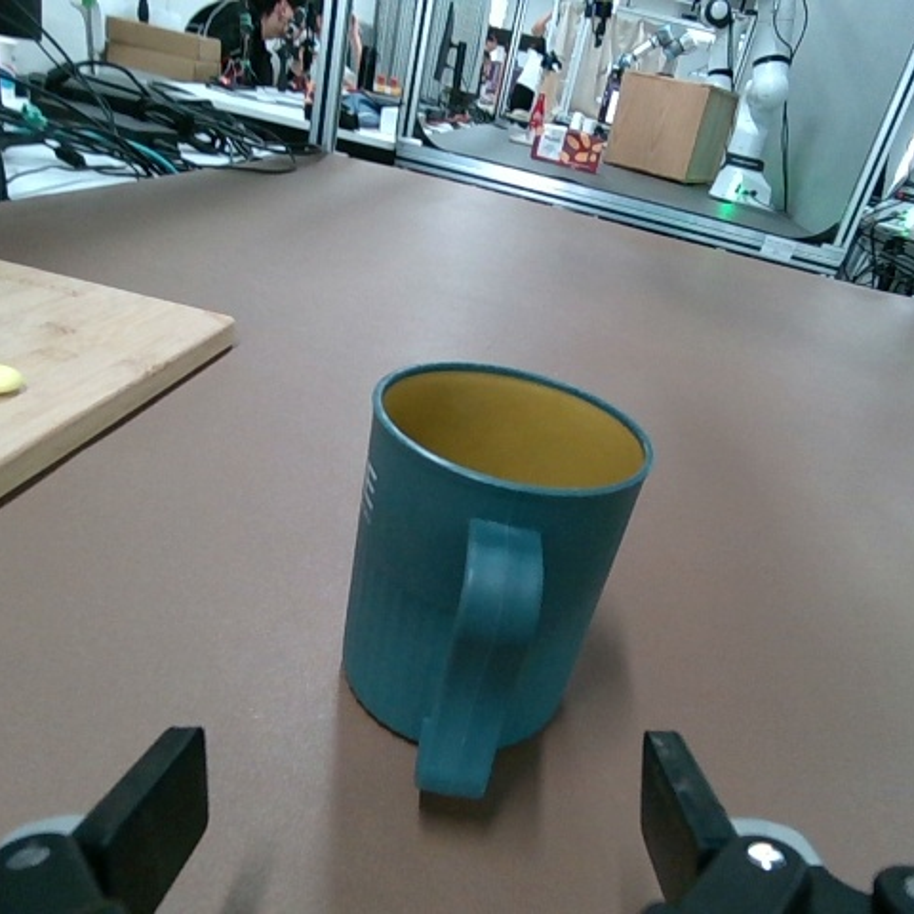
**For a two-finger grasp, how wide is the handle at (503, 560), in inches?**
0.6 in

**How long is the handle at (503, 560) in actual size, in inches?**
2.7 in

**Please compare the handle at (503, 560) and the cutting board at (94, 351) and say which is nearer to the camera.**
the handle

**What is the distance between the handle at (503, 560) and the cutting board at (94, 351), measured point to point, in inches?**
11.9 in

